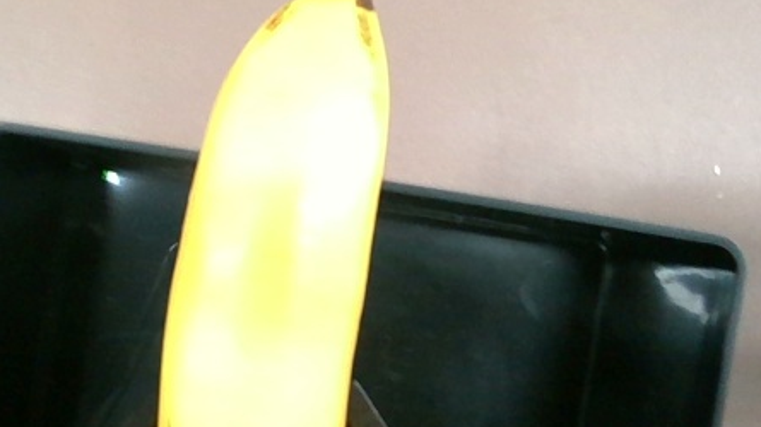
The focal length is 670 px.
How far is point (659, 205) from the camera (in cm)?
36.9
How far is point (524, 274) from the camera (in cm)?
36.7
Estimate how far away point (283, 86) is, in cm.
12.0
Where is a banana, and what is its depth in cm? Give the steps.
Location: (272, 260)
Opposite edges: (174, 274), (365, 290)
Size in the image = sqrt((365 - 174)**2 + (290 - 274)**2) = 192 px
True size ~ 3.5 cm
Depth = focal length * true size / size in the image = 670 * 3.5 / 192 = 12.2 cm
